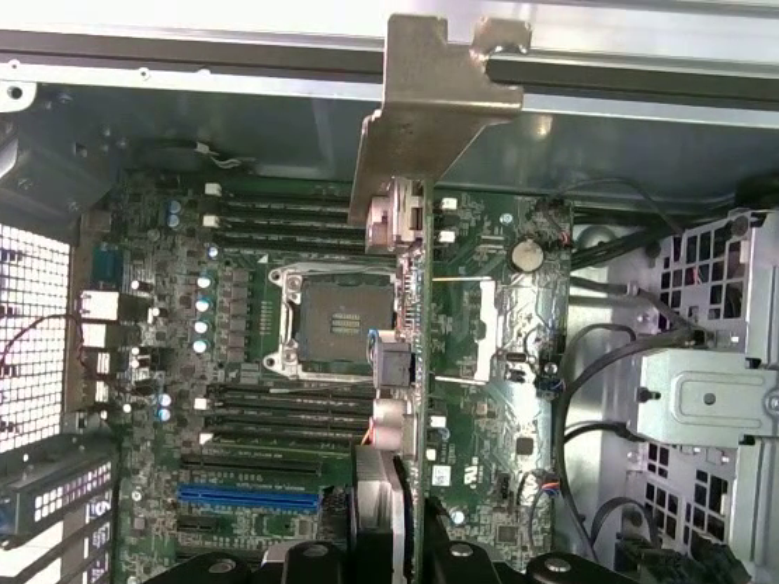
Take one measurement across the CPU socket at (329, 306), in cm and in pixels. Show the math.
Actual size ≈ 7.7 cm
Edge pixels: (325, 381), (332, 262)
Size in the image = sqrt((332 - 325)^2 + (381 - 262)^2) = 119 px
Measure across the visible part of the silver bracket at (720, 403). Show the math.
Actual size ≈ 4.8 cm
Edge pixels: (718, 447), (724, 353)
Size in the image = sqrt((724 - 718)^2 + (447 - 353)^2) = 94 px
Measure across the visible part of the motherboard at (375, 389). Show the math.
Actual size ≈ 28.6 cm
Edge pixels: (102, 379), (550, 397)
Size in the image = sqrt((550 - 102)^2 + (397 - 379)^2) = 448 px
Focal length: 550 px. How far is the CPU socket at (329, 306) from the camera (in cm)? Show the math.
Distance from the camera = focal length * actual size / size in the image = 550 * 7.7 / 119 = 35.6 cm
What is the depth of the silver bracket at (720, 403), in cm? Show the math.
Distance from the camera = focal length * actual size / size in the image = 550 * 4.8 / 94 = 28.1 cm
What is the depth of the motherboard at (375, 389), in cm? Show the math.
Distance from the camera = focal length * actual size / size in the image = 550 * 28.6 / 448 = 35.1 cm
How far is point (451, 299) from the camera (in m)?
0.356
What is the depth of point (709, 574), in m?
0.275
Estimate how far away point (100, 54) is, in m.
0.209
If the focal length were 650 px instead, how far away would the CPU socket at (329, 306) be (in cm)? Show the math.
Distance from the camera = focal length * actual size / size in the image = 650 * 7.7 / 119 = 42.1 cm
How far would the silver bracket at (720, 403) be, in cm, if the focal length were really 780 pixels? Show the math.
Distance from the camera = focal length * actual size / size in the image = 780 * 4.8 / 94 = 39.8 cm
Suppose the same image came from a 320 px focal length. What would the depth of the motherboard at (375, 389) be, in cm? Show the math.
Distance from the camera = focal length * actual size / size in the image = 320 * 28.6 / 448 = 20.4 cm
